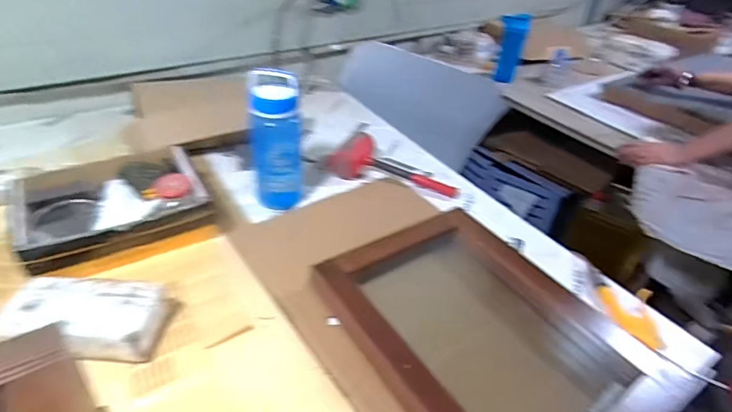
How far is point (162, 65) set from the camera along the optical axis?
134.2 cm

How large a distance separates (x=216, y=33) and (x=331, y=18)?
0.38m

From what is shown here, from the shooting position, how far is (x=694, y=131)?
126.4cm

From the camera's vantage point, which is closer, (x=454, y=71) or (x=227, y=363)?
(x=227, y=363)

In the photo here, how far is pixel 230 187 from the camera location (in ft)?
3.41

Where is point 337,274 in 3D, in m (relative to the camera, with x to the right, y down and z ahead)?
(-0.048, 0.114, 0.737)

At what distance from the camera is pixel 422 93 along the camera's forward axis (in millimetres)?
1617

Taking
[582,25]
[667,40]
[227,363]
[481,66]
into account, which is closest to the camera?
[227,363]

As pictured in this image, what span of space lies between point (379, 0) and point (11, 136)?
3.770ft

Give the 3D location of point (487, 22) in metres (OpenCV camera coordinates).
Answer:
(0.552, -0.828, 2.005)

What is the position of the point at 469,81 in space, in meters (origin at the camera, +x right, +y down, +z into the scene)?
(0.366, -0.438, 1.561)

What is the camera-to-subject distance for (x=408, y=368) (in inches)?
24.07

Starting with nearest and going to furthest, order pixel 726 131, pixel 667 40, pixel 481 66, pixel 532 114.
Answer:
1. pixel 726 131
2. pixel 532 114
3. pixel 481 66
4. pixel 667 40

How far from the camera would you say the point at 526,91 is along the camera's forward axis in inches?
63.36

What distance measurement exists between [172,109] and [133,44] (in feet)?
1.16

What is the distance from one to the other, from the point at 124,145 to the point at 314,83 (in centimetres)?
70.6

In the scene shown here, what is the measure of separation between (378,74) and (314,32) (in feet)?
0.87

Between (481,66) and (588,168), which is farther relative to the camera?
(481,66)

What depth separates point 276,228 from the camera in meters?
0.91

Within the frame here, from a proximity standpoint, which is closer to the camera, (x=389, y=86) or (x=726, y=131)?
(x=726, y=131)

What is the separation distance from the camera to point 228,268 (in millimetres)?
793

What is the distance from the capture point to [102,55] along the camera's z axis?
1.28 metres

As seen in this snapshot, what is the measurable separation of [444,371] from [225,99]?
90.4 cm
